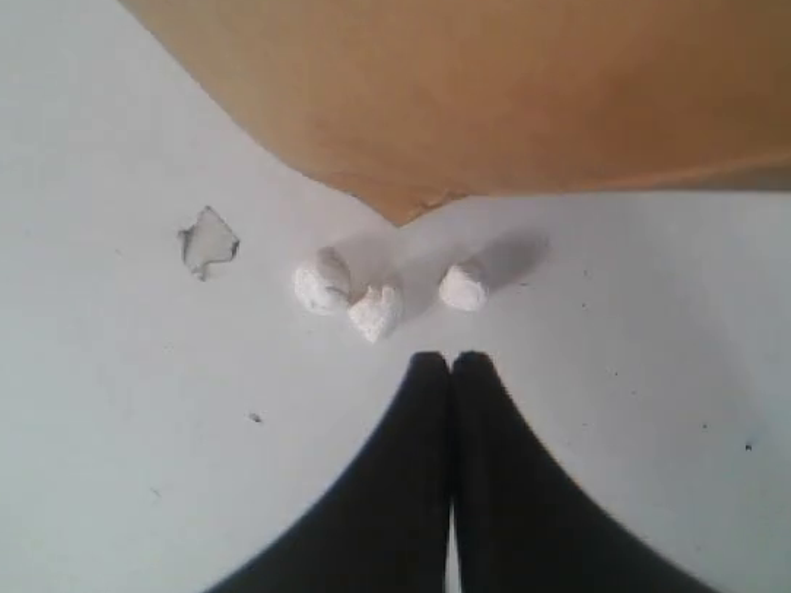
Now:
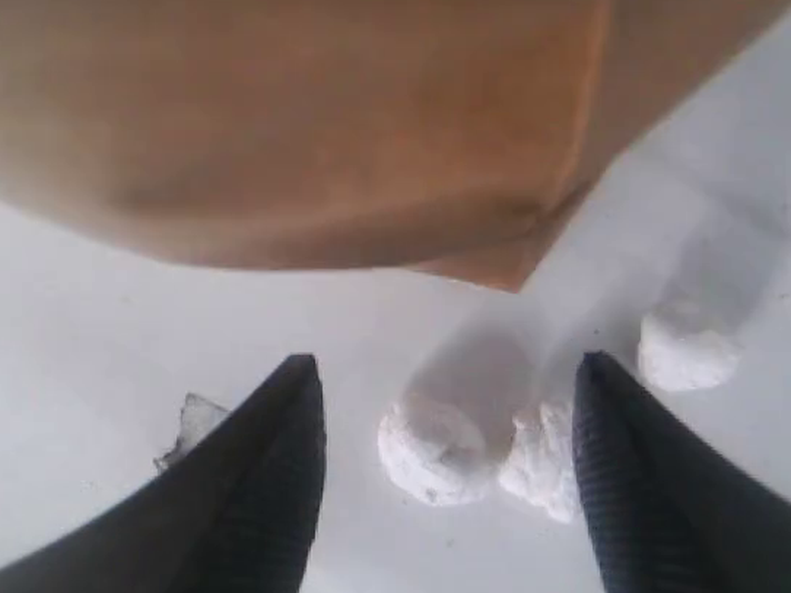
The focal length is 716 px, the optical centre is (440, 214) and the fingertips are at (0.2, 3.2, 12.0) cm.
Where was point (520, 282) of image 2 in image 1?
[401, 223]
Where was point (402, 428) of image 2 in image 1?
[314, 267]
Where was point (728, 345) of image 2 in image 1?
[483, 292]
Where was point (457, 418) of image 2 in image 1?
[342, 274]
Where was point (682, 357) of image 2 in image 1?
[460, 289]
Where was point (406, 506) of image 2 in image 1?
[294, 307]
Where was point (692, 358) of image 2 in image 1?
[464, 292]
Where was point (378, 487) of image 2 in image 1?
[285, 293]
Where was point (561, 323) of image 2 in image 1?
[412, 251]
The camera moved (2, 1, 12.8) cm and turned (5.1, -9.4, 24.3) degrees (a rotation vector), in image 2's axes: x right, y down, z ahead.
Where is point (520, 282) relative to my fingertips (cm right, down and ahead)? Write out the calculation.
In image 1: (401, 223)
Lens distortion: small, but the point shifts too little to triangulate reliably
Depth ≈ 14.7 cm
Right of the camera = (x - centre x) * depth / focal length = (520 - 440) * 14.7 / 716 = 1.6 cm
Down from the camera = (y - centre y) * depth / focal length = (282 - 214) * 14.7 / 716 = 1.4 cm
Offset = (right, down, depth) - fingertips = (1.6, 1.4, 14.7) - (0.2, 3.2, 12.0) = (1.4, -1.8, 2.7) cm
If I closed now, would that point be between the fingertips? no
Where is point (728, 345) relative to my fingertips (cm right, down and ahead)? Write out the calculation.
In image 1: (483, 292)
Lens distortion: small
Corrected for the turn = (483, 292) rotated by (-5.1, 9.4, -24.3) degrees = (644, 308)
Disparity in x = 644 - 728 = -84 px
Pixels from centre = 644 - 440 = 204 px
Depth = (focal length * move right - pixels from centre * move ahead) / disparity = (716 * 2 - 204 * 12.8) / (-84) = (1432 - 2611.2) / (-84) = -1179.2 / (-84) = 14.0 cm
Right of the camera = (x - centre x) * depth / focal length = (728 - 440) * 14.0 / 716 = 5.6 cm
Down from the camera = (y - centre y) * depth / focal length = (345 - 214) * 14.0 / 716 = 2.6 cm
Offset = (right, down, depth) - fingertips = (5.6, 2.6, 14.0) - (0.2, 3.2, 12.0) = (5.4, -0.6, 2.0) cm
If I closed now, would that point be between the fingertips? no
